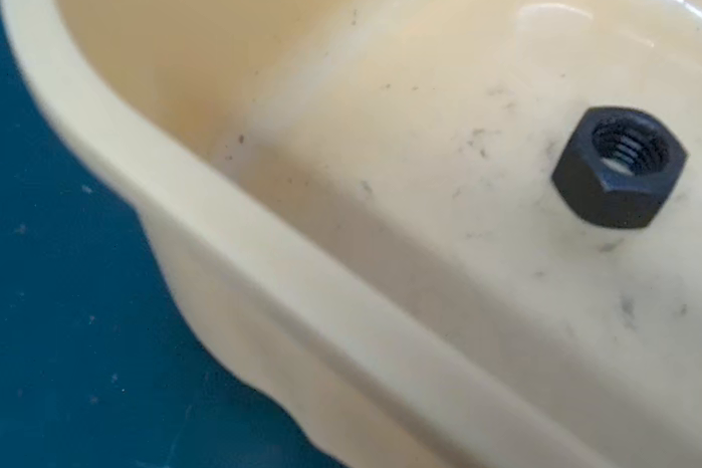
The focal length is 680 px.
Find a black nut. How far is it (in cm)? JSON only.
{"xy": [621, 165], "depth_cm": 13.8}
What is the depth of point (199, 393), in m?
0.125
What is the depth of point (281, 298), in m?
0.064
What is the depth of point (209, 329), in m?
0.116
